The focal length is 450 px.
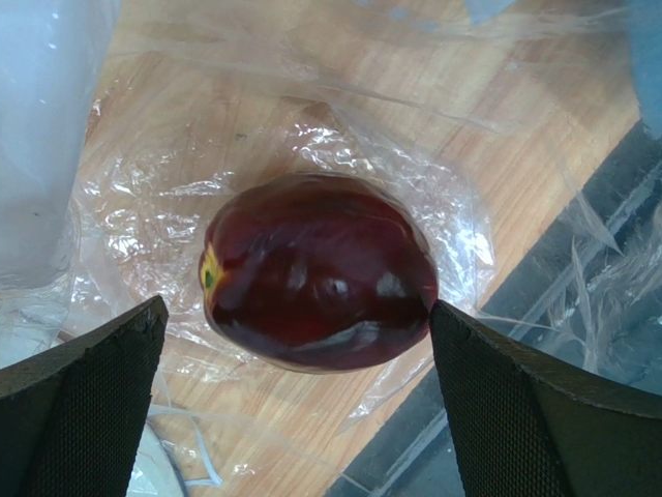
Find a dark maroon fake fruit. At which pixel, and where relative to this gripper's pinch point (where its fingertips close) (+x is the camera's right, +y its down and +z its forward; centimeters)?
(319, 271), offset (0.7, -1.3, -1.1)

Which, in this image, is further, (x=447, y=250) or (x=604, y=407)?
(x=447, y=250)

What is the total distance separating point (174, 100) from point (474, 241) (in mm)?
149

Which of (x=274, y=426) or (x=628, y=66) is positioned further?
(x=274, y=426)

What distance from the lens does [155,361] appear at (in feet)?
0.447

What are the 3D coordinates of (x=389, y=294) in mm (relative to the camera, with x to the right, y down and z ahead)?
(18, 15, 144)

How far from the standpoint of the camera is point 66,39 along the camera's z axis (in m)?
0.164

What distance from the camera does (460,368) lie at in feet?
0.402

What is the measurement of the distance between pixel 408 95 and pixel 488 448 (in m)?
0.139

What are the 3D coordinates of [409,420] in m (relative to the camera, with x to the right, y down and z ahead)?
(0.044, 0.097, 0.254)

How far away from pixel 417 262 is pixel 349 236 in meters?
0.027

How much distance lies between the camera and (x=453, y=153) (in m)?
0.201

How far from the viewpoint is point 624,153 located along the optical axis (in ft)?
0.695

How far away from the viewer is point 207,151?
0.186m

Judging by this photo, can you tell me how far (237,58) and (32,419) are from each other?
148 mm

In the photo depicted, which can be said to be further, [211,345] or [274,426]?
[274,426]

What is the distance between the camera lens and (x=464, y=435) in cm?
11.9

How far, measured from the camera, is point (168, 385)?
225 millimetres
